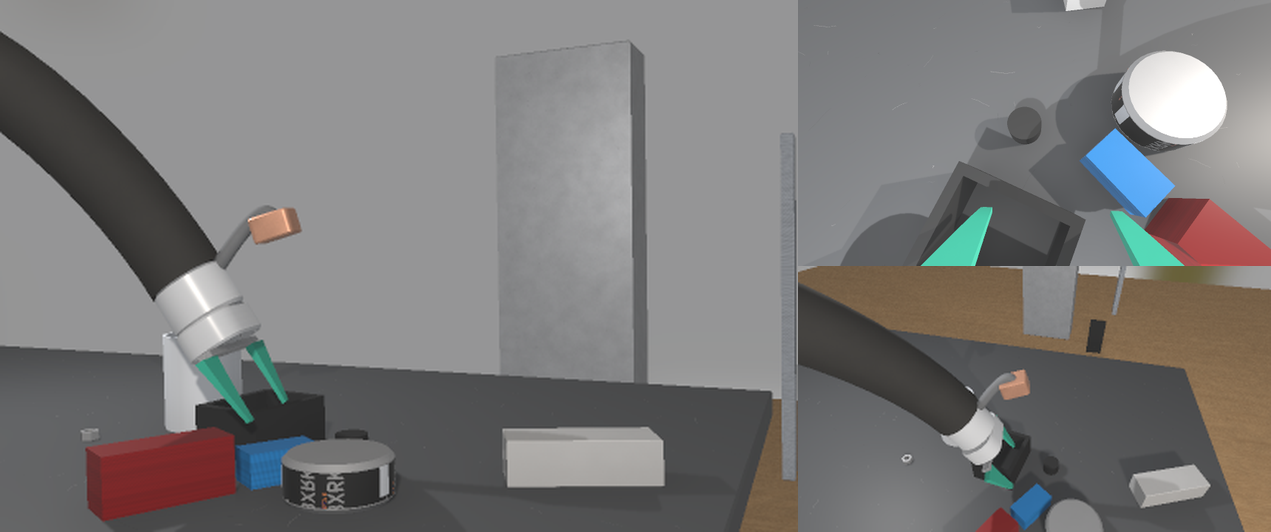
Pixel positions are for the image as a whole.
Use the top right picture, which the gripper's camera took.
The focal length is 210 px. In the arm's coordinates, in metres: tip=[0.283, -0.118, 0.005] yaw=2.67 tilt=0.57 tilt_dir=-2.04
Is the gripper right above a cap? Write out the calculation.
Cap: at (1024, 125)
Going straight down, the gripper lands at: (1048, 207)
Gap right in the picture ~ -0.022 m
Gap up in the picture ~ 0.067 m
Picture right, in the arm's axes = (cos(yaw), sin(yaw)) = (cos(2.67), sin(2.67)) = (-0.891, 0.454)
Picture up, in the arm's axes = (-sin(yaw), cos(yaw)) = (-0.454, -0.891)
Move = gap right * picture right + gap up * picture up = -0.022 * (-0.891, 0.454) + 0.067 * (-0.454, -0.891) = (-0.011, -0.070) m
Target = tip + move = (0.283, -0.118) + (-0.011, -0.070) = (0.272, -0.188) m
Distance to move = sqrt((-0.011)**2 + (-0.070)**2) = 0.071 m
Lined up (within 0.02 m)? 0.071 >= 0.02, so no
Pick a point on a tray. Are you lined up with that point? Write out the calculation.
Tray: at (1007, 226)
Going straight down, the gripper lands at: (1048, 207)
Gap right in the picture ~ -0.033 m
Gap up in the picture ~ -0.016 m
Picture right, in the arm's axes = (cos(yaw), sin(yaw)) = (cos(2.67), sin(2.67)) = (-0.891, 0.454)
Picture up, in the arm's axes = (-sin(yaw), cos(yaw)) = (-0.454, -0.891)
Move = gap right * picture right + gap up * picture up = -0.033 * (-0.891, 0.454) + (-0.016) * (-0.454, -0.891) = (0.037, -0.001) m
Target = tip + move = (0.283, -0.118) + (0.037, -0.001) = (0.320, -0.119) m
Distance to move = sqrt(0.037**2 + (-0.001)**2) = 0.037 m
Lined up (within 0.02 m)? 0.037 >= 0.02, so no
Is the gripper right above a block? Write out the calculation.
Block: at (1127, 174)
Going straight down, the gripper lands at: (1048, 207)
Gap right in the picture ~ 0.058 m
Gap up in the picture ~ 0.026 m
Picture right, in the arm's axes = (cos(yaw), sin(yaw)) = (cos(2.67), sin(2.67)) = (-0.891, 0.454)
Picture up, in the arm's axes = (-sin(yaw), cos(yaw)) = (-0.454, -0.891)
Move = gap right * picture right + gap up * picture up = 0.058 * (-0.891, 0.454) + 0.026 * (-0.454, -0.891) = (-0.063, 0.003) m
Target = tip + move = (0.283, -0.118) + (-0.063, 0.003) = (0.220, -0.115) m
Distance to move = sqrt((-0.063)**2 + 0.003**2) = 0.063 m
Lined up (within 0.02 m)? 0.063 >= 0.02, so no
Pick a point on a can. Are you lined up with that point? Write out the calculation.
Can: at (1168, 101)
Going straight down, the gripper lands at: (1048, 207)
Gap right in the picture ~ 0.094 m
Gap up in the picture ~ 0.084 m
Picture right, in the arm's axes = (cos(yaw), sin(yaw)) = (cos(2.67), sin(2.67)) = (-0.891, 0.454)
Picture up, in the arm's axes = (-sin(yaw), cos(yaw)) = (-0.454, -0.891)
Move = gap right * picture right + gap up * picture up = 0.094 * (-0.891, 0.454) + 0.084 * (-0.454, -0.891) = (-0.122, -0.032) m
Target = tip + move = (0.283, -0.118) + (-0.122, -0.032) = (0.161, -0.150) m
Distance to move = sqrt((-0.122)**2 + (-0.032)**2) = 0.126 m
Lined up (within 0.02 m)? 0.126 >= 0.02, so no
